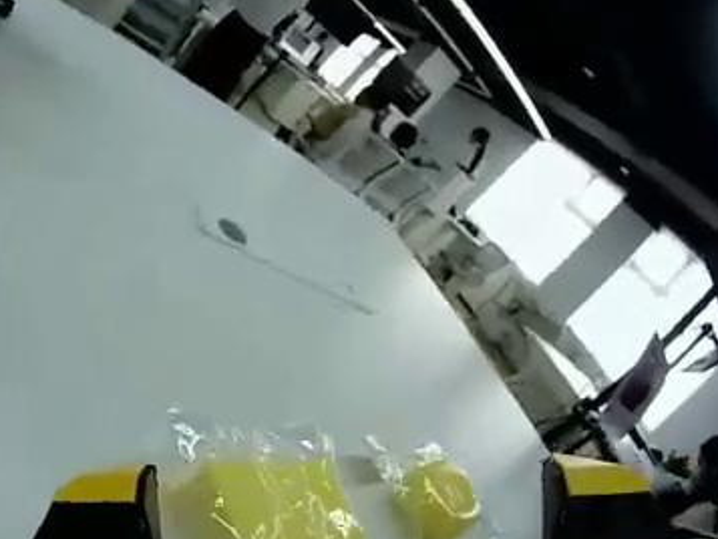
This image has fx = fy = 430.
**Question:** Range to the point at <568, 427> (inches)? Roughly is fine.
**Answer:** 38 in.

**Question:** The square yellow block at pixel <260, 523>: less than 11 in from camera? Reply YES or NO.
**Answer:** YES.

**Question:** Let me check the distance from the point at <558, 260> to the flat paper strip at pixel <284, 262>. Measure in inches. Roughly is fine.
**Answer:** 200 in.

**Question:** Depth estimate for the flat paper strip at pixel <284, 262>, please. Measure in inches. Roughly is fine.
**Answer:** 21 in.

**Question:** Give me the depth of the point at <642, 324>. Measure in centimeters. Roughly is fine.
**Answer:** 410 cm.

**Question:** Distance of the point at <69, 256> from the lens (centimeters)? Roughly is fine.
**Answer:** 25 cm.

